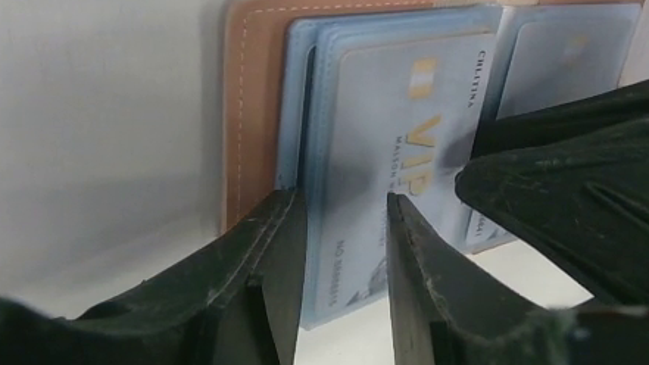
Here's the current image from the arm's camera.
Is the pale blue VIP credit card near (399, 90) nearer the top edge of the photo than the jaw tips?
Yes
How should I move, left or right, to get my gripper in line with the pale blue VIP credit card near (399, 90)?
Right
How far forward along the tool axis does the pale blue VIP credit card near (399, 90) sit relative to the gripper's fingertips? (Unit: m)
About 0.025 meters
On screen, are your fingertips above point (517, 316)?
Yes
